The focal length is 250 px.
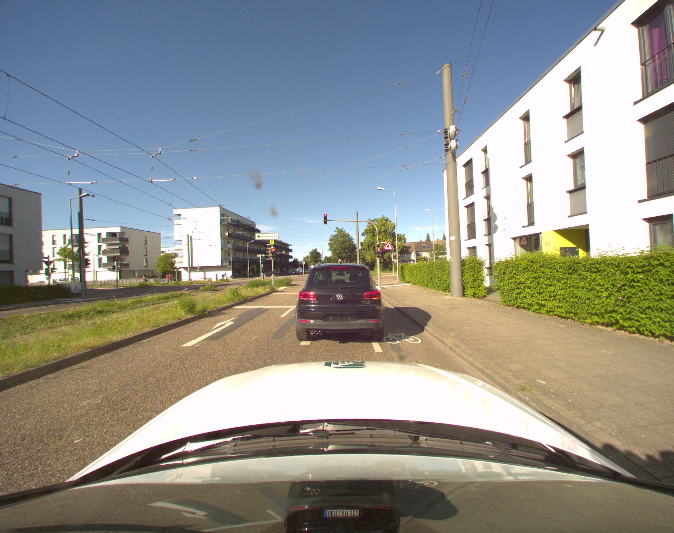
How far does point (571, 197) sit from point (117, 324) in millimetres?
15967

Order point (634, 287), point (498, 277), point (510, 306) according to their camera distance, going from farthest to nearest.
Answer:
point (498, 277), point (510, 306), point (634, 287)

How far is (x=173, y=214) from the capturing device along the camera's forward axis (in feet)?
188

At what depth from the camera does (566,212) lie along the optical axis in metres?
9.72

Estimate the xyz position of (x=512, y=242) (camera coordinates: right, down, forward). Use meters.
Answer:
(8.79, -1.15, 12.94)

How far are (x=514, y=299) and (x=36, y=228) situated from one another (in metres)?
34.9

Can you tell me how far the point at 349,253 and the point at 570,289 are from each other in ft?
204

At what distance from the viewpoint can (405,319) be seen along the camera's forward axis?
7.39 meters

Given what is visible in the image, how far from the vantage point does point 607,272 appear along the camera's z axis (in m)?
4.97

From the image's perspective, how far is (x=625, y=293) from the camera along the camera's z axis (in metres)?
4.62

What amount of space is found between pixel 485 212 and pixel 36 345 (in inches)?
736

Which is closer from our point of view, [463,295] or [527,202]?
[463,295]

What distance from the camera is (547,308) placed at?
21.5 ft

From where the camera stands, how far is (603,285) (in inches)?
199

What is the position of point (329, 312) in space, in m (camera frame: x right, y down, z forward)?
(-0.24, 0.92, 4.91)

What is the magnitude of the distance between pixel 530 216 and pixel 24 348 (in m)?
16.8

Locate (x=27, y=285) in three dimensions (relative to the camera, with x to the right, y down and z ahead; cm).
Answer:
(-2608, 164, 2094)

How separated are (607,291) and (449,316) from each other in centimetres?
315

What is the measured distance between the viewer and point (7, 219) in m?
20.0

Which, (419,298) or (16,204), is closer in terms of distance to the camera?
(419,298)

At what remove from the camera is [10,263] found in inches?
787

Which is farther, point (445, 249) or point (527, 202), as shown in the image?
point (445, 249)

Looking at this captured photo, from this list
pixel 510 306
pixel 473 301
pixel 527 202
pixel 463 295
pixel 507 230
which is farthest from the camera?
pixel 507 230
